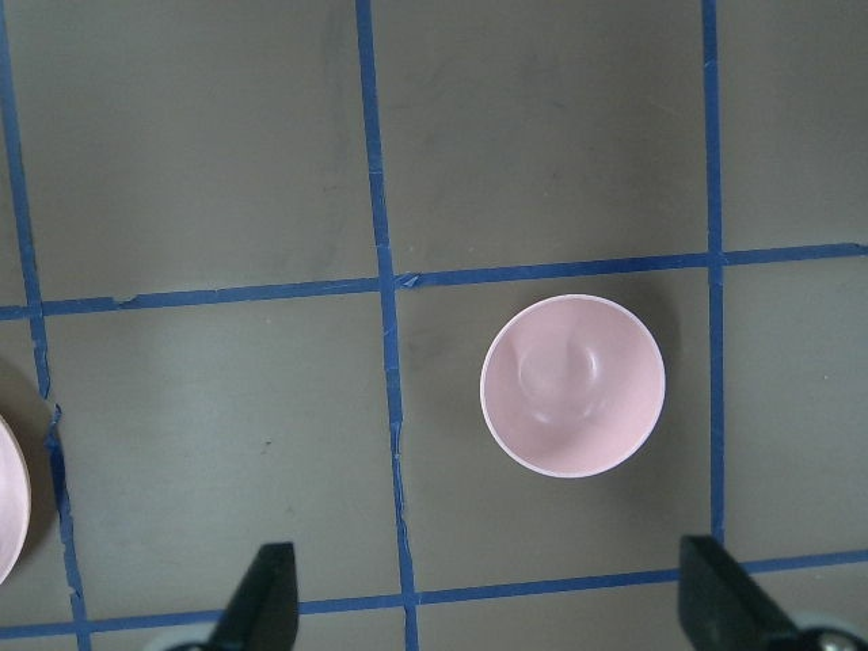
From the image, the width of the bowl at 574,373 is estimated at five inches.
